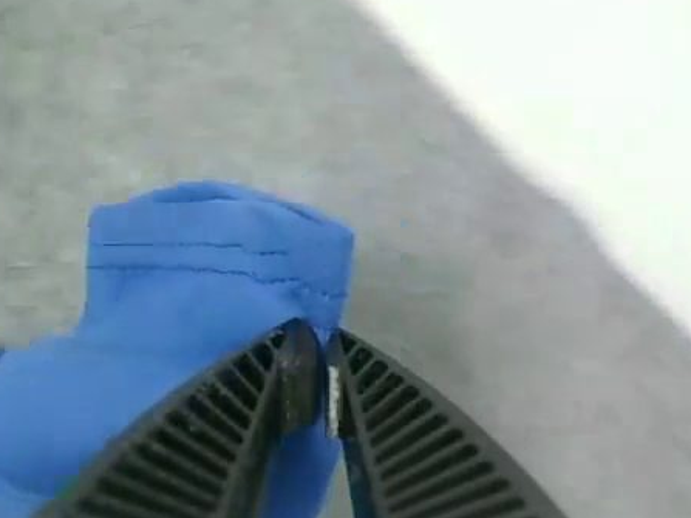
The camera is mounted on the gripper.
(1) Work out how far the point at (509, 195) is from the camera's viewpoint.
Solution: 39.5 centimetres.
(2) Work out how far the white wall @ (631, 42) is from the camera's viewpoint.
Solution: 35.5 centimetres.
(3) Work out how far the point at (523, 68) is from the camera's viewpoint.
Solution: 39.6 centimetres.
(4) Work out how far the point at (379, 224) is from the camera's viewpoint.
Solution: 35.9 centimetres.
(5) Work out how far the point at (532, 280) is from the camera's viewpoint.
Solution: 38.9 centimetres.
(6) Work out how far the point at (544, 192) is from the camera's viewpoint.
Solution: 40.6 centimetres.
